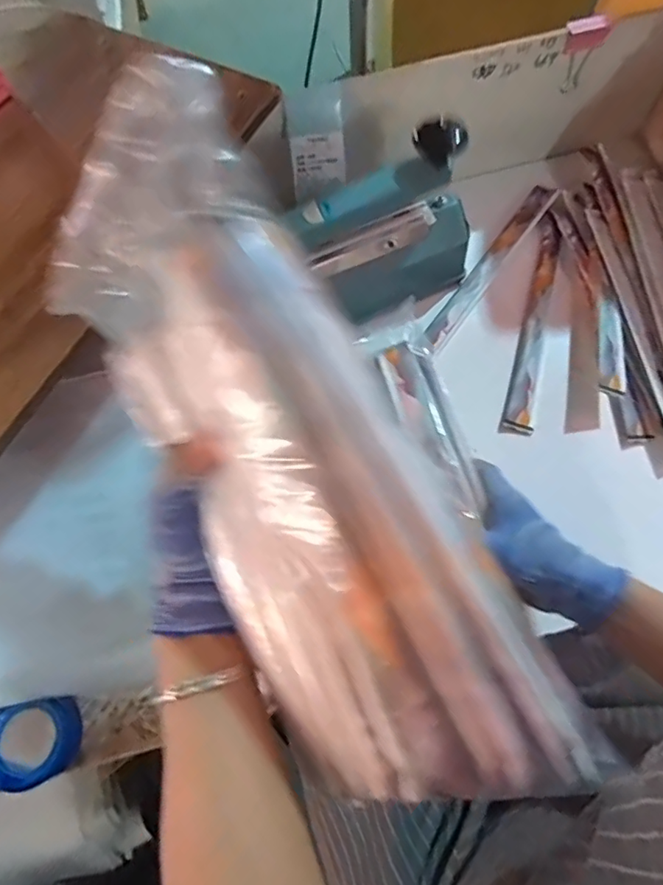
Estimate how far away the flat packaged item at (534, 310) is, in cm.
53.4
